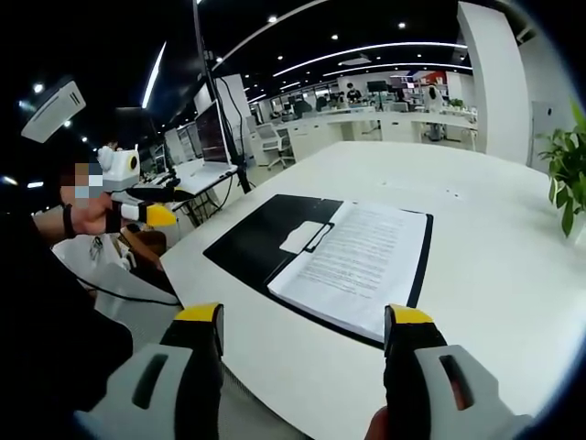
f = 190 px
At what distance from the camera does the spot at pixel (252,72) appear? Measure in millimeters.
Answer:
Close to 4036 millimeters.
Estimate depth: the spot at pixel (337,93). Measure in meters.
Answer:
I'd estimate 4.76 meters.
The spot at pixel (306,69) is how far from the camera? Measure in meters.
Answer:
Depth: 4.44 meters.
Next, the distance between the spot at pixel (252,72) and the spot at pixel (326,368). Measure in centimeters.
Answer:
My estimate is 598 centimeters.
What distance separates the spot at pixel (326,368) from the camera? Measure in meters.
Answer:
Depth: 0.19 meters.
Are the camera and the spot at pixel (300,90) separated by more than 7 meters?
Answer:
No
